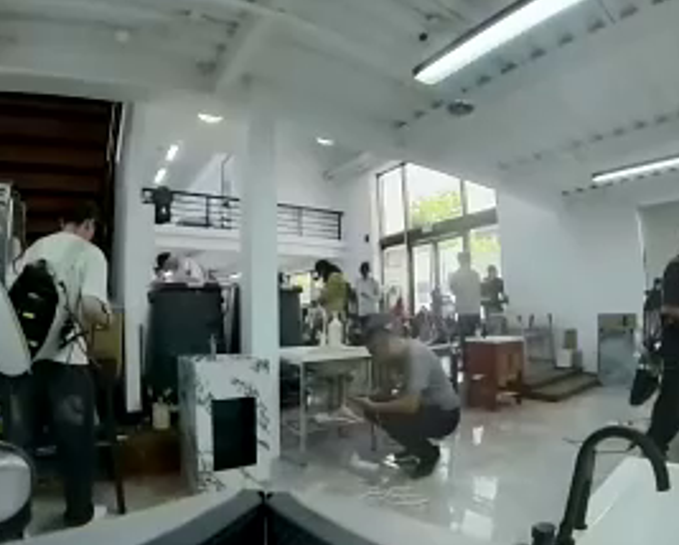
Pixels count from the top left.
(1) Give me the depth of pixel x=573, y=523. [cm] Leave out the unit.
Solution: 67.3
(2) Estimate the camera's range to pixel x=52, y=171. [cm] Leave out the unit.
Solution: 268.7
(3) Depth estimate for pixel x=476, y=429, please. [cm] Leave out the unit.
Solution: 330.7
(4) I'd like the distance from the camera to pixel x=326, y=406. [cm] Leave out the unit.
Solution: 302.4
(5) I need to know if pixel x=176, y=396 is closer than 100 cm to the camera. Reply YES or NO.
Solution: NO.
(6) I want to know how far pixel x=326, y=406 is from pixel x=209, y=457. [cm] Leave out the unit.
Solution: 129.6
